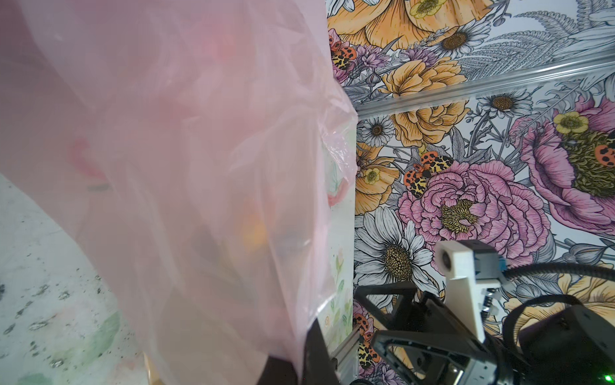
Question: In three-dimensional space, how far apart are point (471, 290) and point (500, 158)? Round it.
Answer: 62 cm

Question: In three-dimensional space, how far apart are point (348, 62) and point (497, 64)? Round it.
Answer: 41 cm

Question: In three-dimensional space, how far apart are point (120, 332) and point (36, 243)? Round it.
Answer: 10 cm

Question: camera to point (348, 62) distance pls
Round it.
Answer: 64 cm

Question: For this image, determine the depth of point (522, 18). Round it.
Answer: 49 cm

